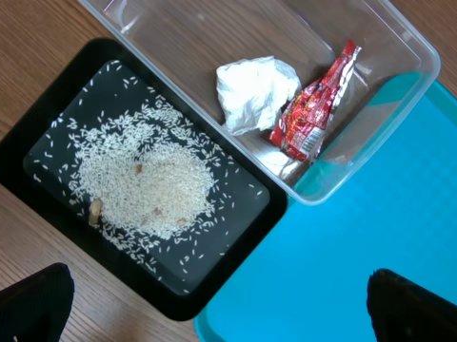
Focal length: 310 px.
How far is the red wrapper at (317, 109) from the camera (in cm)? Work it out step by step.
True size: about 13.4 cm
Opposite edges: (286, 154), (360, 49)
Size in the image = sqrt((360 - 286)^2 + (154 - 49)^2) = 128 px
Distance = focal length * true size / size in the image = 310 * 13.4 / 128 = 32.5 cm
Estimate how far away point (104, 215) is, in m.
0.355
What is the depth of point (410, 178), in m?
0.379
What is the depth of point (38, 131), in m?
0.339
